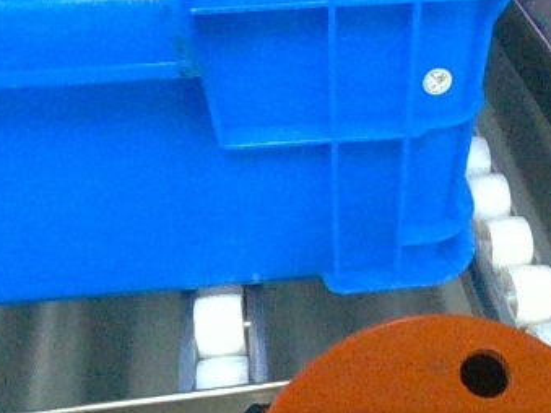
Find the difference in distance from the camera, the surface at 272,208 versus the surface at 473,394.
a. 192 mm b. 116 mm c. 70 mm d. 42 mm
a
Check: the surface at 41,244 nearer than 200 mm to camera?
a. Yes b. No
b
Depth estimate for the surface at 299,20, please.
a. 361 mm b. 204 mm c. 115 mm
b
